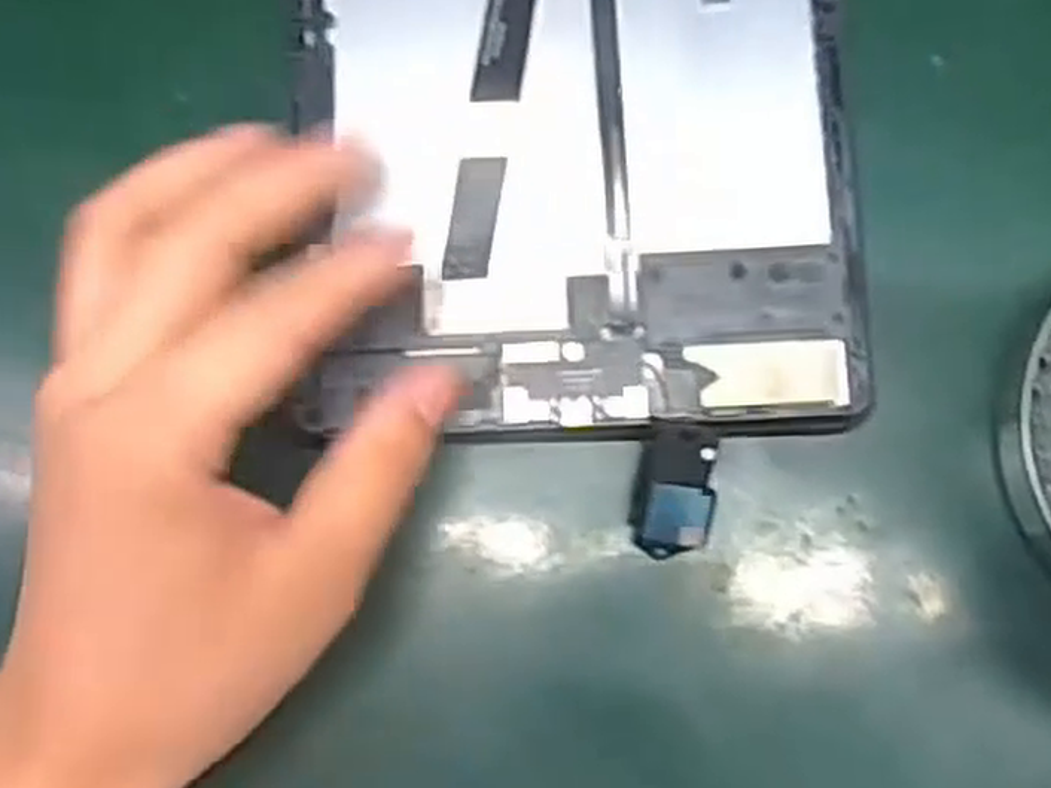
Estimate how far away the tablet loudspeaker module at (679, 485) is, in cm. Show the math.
Edge pixels: (678, 425), (665, 560)
Actual size ~ 3.6 cm
Apparent size = sqrt((678 - 665)**2 + (560 - 425)**2) = 136 px
Focal length ~ 1150 px
Depth = focal length * actual size / apparent size = 1150 * 3.6 / 136 = 30.4 cm
